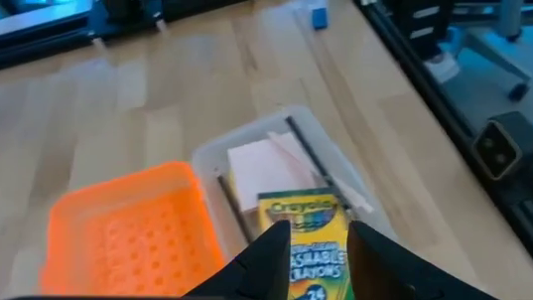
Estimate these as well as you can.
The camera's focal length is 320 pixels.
To line up with the case at (269, 149), the gripper should sidestep left.
Toward the green-and-yellow crayon box at (313, 260), the case at (269, 149) must move in the image in this vertical direction: down.
